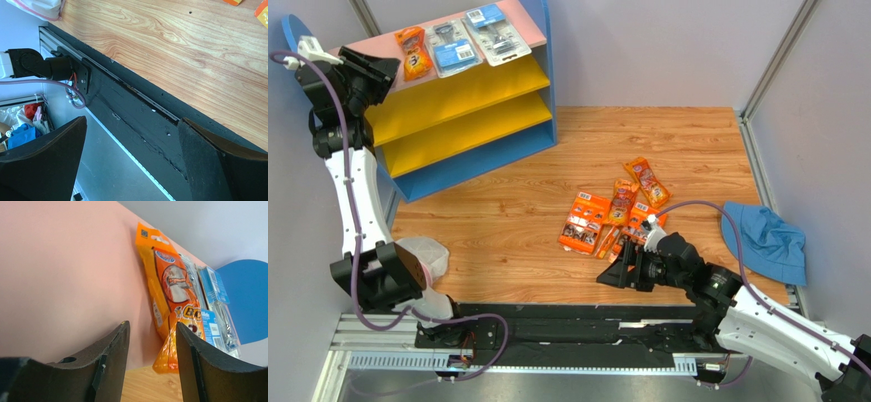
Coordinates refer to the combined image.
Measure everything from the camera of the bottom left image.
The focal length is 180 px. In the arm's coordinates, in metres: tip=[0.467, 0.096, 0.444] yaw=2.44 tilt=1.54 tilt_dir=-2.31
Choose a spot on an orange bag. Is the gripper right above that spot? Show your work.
Orange bag: pixel (171, 284)
Spot straight below the gripper: (130, 335)
Offset right in the picture ≈ 0.020 m
Offset up in the picture ≈ 0.056 m
Picture right, in the arm's axes = (cos(yaw), sin(yaw)) = (cos(2.44), sin(2.44)) = (-0.764, 0.645)
Picture up, in the arm's axes = (-sin(yaw), cos(yaw)) = (-0.645, -0.764)
Move = offset right · picture right + offset up · picture up = 0.020 · (-0.764, 0.645) + 0.056 · (-0.645, -0.764) = (-0.051, -0.030) m
Goal = tip + move = (0.467, 0.096) + (-0.051, -0.030) = (0.416, 0.066) m
Distance to move = √((-0.051)² + (-0.030)²) = 0.059 m
Lined up (within 0.02 m)? 0.059 ≥ 0.02, so no
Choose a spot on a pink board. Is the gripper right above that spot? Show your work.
Pink board: pixel (56, 263)
Spot straight below the gripper: (130, 335)
Offset right in the picture ≈ -0.079 m
Offset up in the picture ≈ 0.027 m
Picture right, in the arm's axes = (cos(yaw), sin(yaw)) = (cos(2.44), sin(2.44)) = (-0.764, 0.645)
Picture up, in the arm's axes = (-sin(yaw), cos(yaw)) = (-0.645, -0.764)
Move = offset right · picture right + offset up · picture up = -0.079 · (-0.764, 0.645) + 0.027 · (-0.645, -0.764) = (0.043, -0.072) m
Goal = tip + move = (0.467, 0.096) + (0.043, -0.072) = (0.510, 0.024) m
Distance to move = √(0.043² + (-0.072)²) = 0.084 m
Lined up (within 0.02 m)? 0.084 ≥ 0.02, so no
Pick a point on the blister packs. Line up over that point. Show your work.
Blister packs: pixel (219, 314)
Spot straight below the gripper: (130, 335)
Offset right in the picture ≈ 0.202 m
Offset up in the picture ≈ 0.119 m
Picture right, in the arm's axes = (cos(yaw), sin(yaw)) = (cos(2.44), sin(2.44)) = (-0.764, 0.645)
Picture up, in the arm's axes = (-sin(yaw), cos(yaw)) = (-0.645, -0.764)
Move = offset right · picture right + offset up · picture up = 0.202 · (-0.764, 0.645) + 0.119 · (-0.645, -0.764) = (-0.231, 0.039) m
Goal = tip + move = (0.467, 0.096) + (-0.231, 0.039) = (0.236, 0.135) m
Distance to move = √((-0.231)² + 0.039²) = 0.234 m
Already lined up (within 0.02 m)? 0.234 ≥ 0.02, so no
